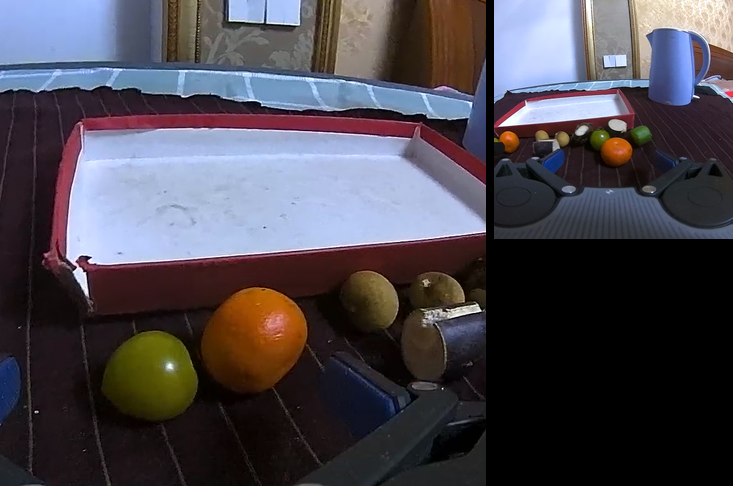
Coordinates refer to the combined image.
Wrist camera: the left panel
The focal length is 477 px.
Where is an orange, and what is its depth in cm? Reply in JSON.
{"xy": [254, 339], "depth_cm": 16.5}
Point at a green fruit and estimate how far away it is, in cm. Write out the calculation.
Position in the image: (149, 375)
Opposite edges: (115, 410), (187, 348)
Size in pixels = sqrt((187 - 115)^2 + (410 - 348)^2) = 95 px
Physical size: about 3.4 cm
Depth = focal length * physical size / size in pixels = 477 * 3.4 / 95 = 17.1 cm
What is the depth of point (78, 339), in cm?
20.3
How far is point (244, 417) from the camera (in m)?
0.168
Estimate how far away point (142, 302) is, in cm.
20.6
